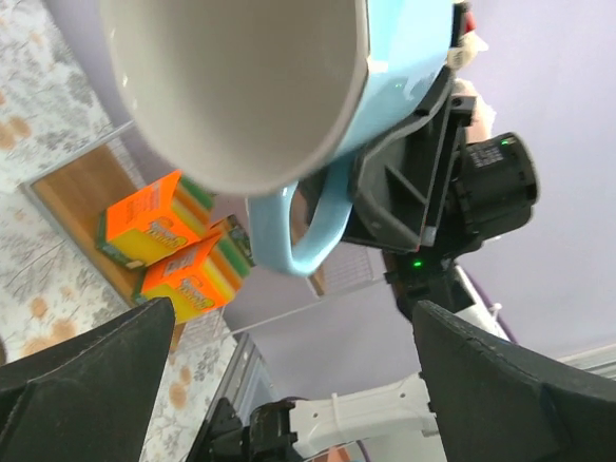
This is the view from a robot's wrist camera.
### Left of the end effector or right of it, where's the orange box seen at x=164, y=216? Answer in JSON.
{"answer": "left"}

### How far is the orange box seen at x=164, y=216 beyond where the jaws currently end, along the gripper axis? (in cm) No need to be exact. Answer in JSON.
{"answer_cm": 28}

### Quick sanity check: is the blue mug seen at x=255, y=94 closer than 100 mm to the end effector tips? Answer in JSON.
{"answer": true}

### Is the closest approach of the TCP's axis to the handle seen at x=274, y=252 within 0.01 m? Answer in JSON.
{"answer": false}

